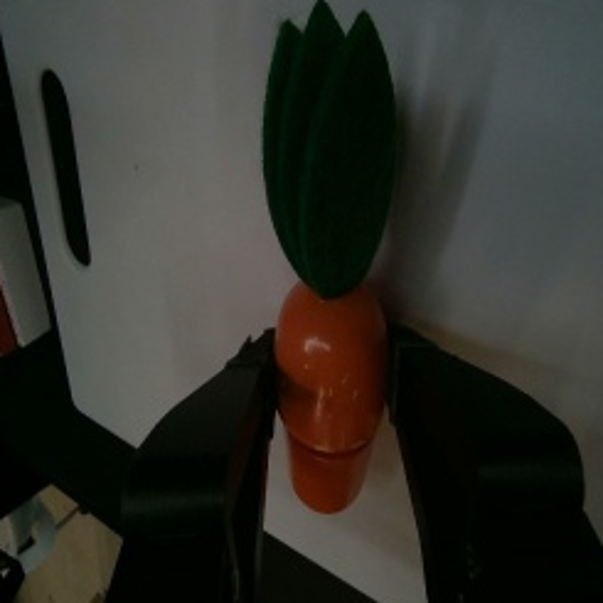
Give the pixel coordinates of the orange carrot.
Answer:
[333, 380]

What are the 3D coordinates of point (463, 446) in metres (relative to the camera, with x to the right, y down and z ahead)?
(0.033, 0.022, 0.078)

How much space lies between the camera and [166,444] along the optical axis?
7.8 cm

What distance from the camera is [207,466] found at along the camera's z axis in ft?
0.24

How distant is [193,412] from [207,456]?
0.02 m

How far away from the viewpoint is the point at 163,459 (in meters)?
0.07

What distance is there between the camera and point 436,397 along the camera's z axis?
0.09 metres

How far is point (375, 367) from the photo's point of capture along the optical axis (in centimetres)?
11.8

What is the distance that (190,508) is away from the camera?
0.232 feet

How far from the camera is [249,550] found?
102 millimetres

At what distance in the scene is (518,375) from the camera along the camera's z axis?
13.2 centimetres

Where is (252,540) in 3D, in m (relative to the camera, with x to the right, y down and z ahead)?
(-0.013, 0.048, 0.103)
